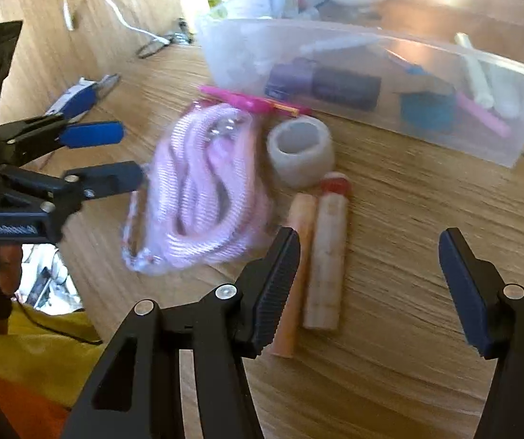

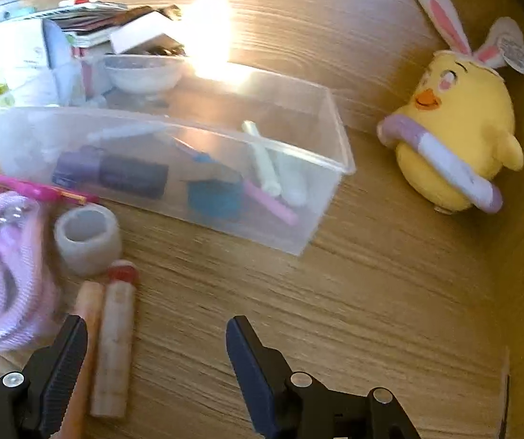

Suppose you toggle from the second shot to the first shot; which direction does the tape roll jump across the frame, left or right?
Right.

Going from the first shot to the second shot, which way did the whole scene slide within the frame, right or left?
Left.

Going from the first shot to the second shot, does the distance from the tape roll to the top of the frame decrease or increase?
Increase.

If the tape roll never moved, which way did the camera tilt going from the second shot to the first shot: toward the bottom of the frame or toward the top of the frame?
Toward the bottom of the frame.

